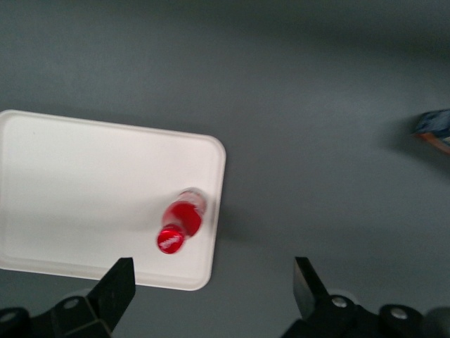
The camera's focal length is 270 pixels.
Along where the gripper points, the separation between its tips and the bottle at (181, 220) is 156mm.
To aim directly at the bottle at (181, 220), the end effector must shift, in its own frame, down.
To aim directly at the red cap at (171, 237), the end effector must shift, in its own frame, down.
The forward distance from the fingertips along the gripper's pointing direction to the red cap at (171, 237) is 116mm.
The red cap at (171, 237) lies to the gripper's left.
